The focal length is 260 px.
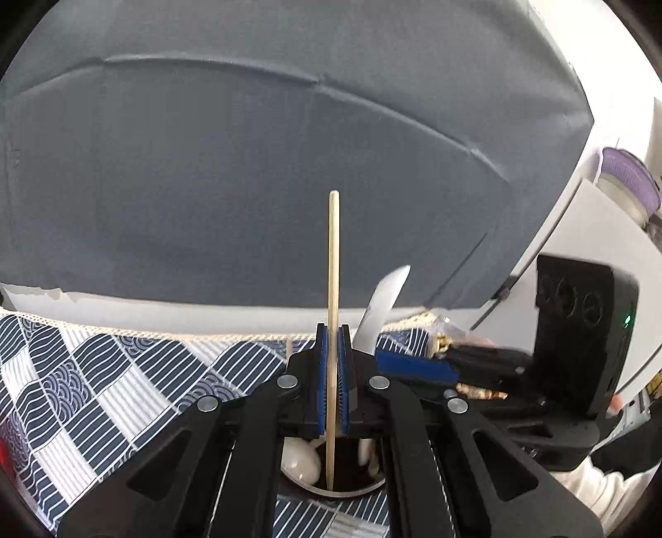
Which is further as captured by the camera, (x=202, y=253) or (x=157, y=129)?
(x=202, y=253)

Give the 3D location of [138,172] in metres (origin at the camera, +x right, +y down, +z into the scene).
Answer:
(-0.189, -0.096, 0.186)

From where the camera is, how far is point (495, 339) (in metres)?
0.633

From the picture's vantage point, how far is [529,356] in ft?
0.457

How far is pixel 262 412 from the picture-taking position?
63mm

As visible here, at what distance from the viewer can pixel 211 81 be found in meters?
0.156

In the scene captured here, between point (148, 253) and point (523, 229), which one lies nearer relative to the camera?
point (148, 253)

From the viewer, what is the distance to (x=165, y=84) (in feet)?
0.461

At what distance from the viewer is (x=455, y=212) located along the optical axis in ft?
1.120

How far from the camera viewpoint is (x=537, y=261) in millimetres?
139

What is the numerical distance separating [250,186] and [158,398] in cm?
26.4

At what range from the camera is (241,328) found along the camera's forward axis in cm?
34.2

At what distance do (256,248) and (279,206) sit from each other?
0.206 feet

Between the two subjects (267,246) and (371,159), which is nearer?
(371,159)

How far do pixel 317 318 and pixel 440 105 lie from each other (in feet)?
1.159

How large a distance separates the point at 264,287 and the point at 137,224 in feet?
0.623

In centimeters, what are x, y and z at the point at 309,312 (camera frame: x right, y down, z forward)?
(-3.4, 7.0, 40.7)
